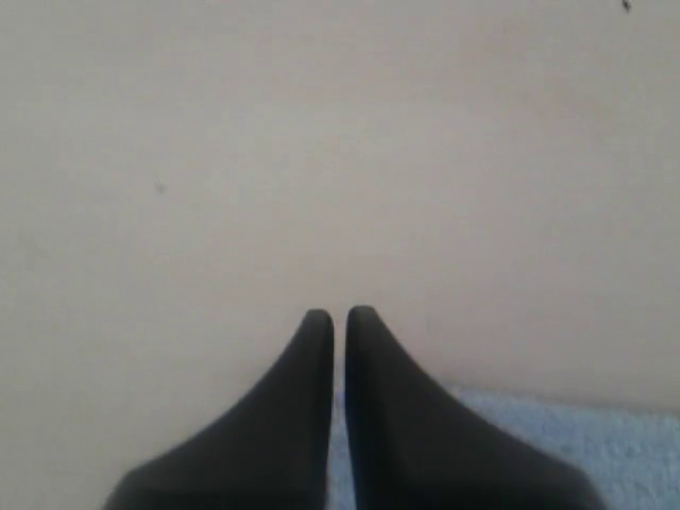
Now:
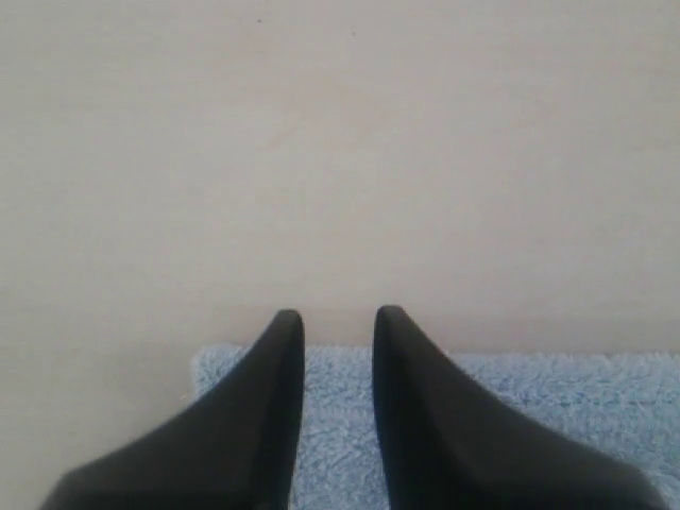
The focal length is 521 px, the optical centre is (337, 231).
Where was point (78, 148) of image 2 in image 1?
[333, 129]
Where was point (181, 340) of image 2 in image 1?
[415, 304]
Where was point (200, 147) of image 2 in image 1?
[440, 138]
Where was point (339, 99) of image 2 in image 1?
[576, 106]
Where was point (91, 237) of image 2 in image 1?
[342, 206]
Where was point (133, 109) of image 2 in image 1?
[382, 99]
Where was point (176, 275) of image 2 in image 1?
[414, 248]
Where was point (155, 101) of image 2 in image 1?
[402, 93]
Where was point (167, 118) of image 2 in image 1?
[412, 110]
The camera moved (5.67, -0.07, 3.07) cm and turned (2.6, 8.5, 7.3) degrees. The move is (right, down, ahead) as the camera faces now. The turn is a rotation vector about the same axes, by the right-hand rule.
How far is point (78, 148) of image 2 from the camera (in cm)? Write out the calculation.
Same point in image 1: (333, 129)
Lens distortion: small
Corrected for the turn = (333, 129) rotated by (-2.6, -8.5, -7.3) degrees = (244, 158)
Shift in x = 244 - 78 = 166 px
Pixels from centre = 244 - 337 = -93 px
Depth = (focal length * move right - pixels from centre * move ahead) / shift = (521 * 5.67 - (-93) * 3.07) / 166 = (2954.07 - (-285.51)) / 166 = 3239.58 / 166 = 19.5 cm
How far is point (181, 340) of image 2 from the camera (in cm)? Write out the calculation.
Same point in image 1: (415, 304)
Lens distortion: small
Corrected for the turn = (415, 304) rotated by (-2.6, -8.5, -7.3) degrees = (348, 322)
Shift in x = 348 - 181 = 167 px
Pixels from centre = 348 - 337 = 11 px
Depth = (focal length * move right - pixels from centre * move ahead) / shift = (521 * 5.67 - 11 * 3.07) / 167 = (2954.07 - 33.77) / 167 = 2920.3 / 167 = 17.5 cm
